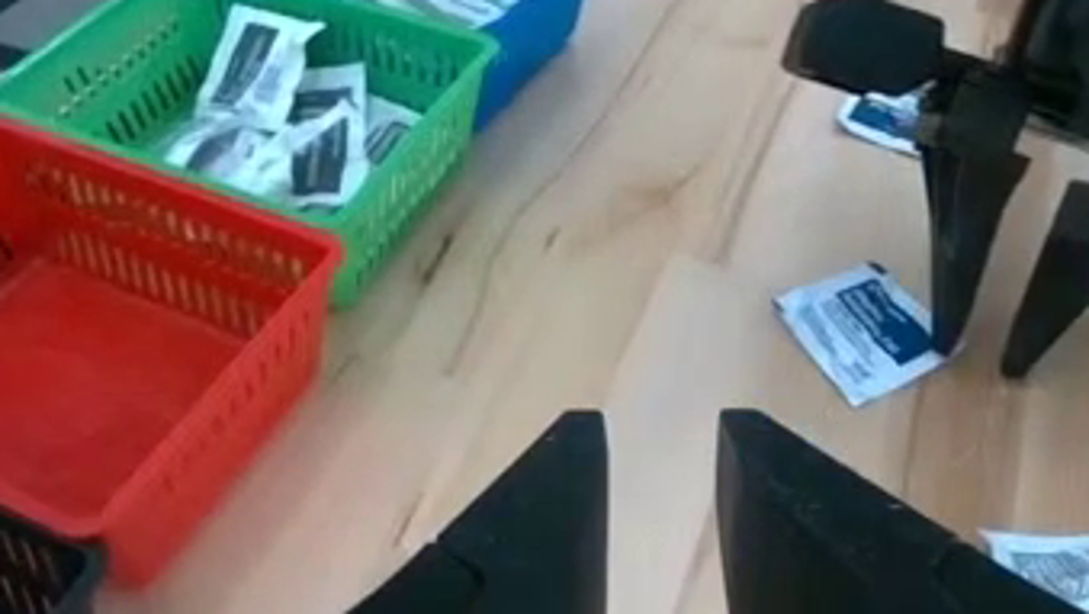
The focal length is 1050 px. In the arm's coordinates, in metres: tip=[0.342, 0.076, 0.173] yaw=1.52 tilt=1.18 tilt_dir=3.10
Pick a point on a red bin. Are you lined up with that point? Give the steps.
Red bin: pixel (20, 323)
Where the gripper would land, going straight down: below the image
Offset right in the image ≈ -0.206 m
Offset up in the image ≈ 0.188 m
Image right, in the arm's axes = (cos(yaw), sin(yaw)) = (cos(1.52), sin(1.52)) = (0.051, 0.999)
Image up, in the arm's axes = (-sin(yaw), cos(yaw)) = (-0.999, 0.051)
Move = offset right × image right + offset up × image up = -0.206 × (0.051, 0.999) + 0.188 × (-0.999, 0.051) = (-0.198, -0.196) m
New position = tip + move = (0.342, 0.076) + (-0.198, -0.196) = (0.144, -0.120) m
Distance to move = √((-0.198)² + (-0.196)²) = 0.279 m
Lined up (within 0.02 m)? 0.279 ≥ 0.02, so no
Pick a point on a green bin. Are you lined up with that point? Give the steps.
Green bin: pixel (248, 101)
Where the gripper would land, going straight down: below the image
Offset right in the image ≈ -0.139 m
Offset up in the image ≈ 0.276 m
Image right, in the arm's axes = (cos(yaw), sin(yaw)) = (cos(1.52), sin(1.52)) = (0.051, 0.999)
Image up, in the arm's axes = (-sin(yaw), cos(yaw)) = (-0.999, 0.051)
Move = offset right × image right + offset up × image up = -0.139 × (0.051, 0.999) + 0.276 × (-0.999, 0.051) = (-0.283, -0.125) m
New position = tip + move = (0.342, 0.076) + (-0.283, -0.125) = (0.059, -0.049) m
Distance to move = √((-0.283)² + (-0.125)²) = 0.309 m
Lined up (within 0.02 m)? 0.309 ≥ 0.02, so no
